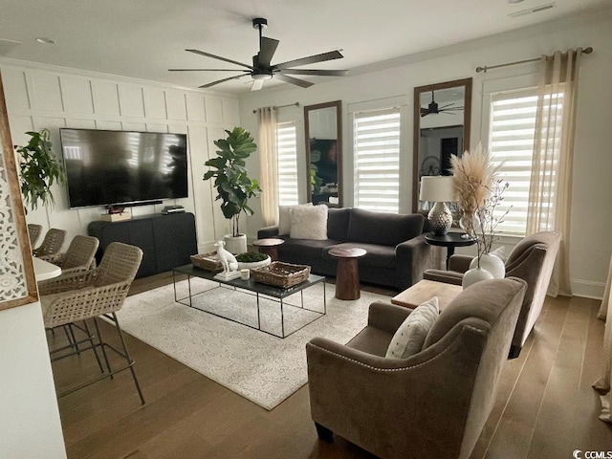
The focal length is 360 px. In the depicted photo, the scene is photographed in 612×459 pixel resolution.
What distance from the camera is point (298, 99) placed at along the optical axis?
19.0ft

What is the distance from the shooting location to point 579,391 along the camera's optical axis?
7.39 feet

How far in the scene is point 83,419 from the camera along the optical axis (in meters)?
2.17

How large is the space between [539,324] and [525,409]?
1360mm

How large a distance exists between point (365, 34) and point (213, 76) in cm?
235

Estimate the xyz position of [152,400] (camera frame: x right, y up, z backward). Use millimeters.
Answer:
(-989, -1100, -2336)

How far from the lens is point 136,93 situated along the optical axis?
17.2ft

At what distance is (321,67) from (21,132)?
3.76 metres

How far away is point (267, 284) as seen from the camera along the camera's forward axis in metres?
3.24

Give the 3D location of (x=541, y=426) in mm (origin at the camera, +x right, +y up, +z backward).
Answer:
(1282, -1069, -1972)

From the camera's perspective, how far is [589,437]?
1.88m

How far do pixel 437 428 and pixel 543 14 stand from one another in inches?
152

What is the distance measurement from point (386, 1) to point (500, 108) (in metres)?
1.92

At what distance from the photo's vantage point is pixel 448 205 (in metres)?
4.37

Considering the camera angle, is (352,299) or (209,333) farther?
(352,299)

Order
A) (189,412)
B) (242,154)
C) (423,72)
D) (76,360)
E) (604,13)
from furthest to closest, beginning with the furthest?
(242,154)
(423,72)
(604,13)
(76,360)
(189,412)

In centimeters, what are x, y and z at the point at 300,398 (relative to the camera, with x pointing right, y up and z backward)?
(-3, -107, -231)

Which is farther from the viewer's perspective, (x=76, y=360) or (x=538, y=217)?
(x=538, y=217)

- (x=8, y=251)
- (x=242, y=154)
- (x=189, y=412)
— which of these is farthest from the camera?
(x=242, y=154)

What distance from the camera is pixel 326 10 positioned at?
3.13 meters

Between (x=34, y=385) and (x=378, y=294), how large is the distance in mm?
3254

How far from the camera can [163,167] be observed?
5.55 m

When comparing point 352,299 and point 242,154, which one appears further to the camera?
point 242,154
